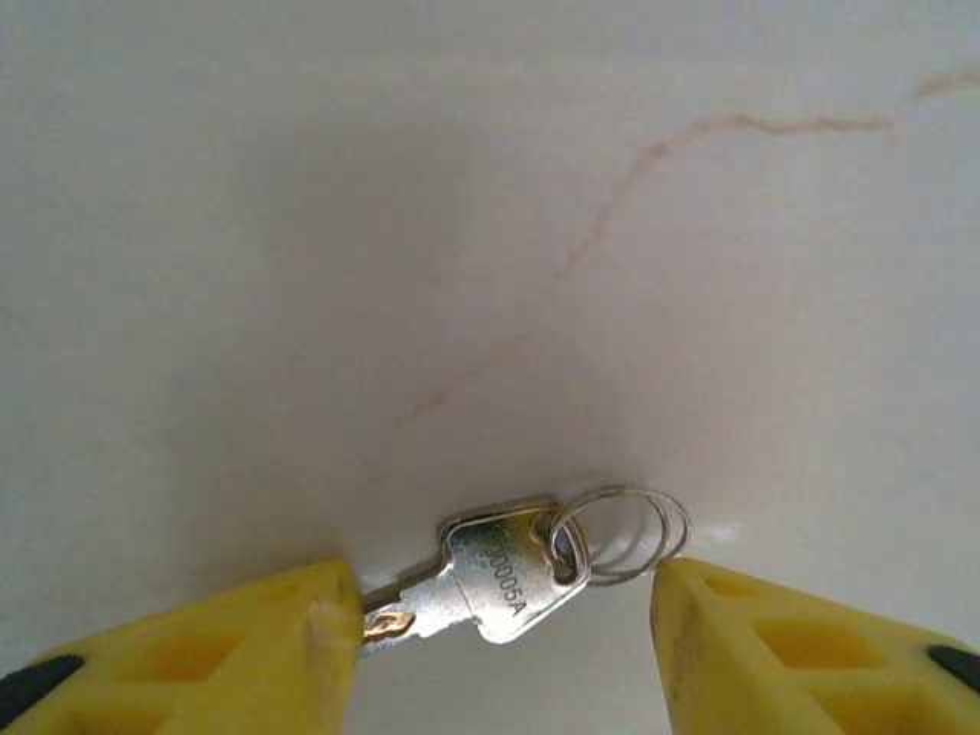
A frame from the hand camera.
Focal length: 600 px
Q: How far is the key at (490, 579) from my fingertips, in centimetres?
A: 0.4
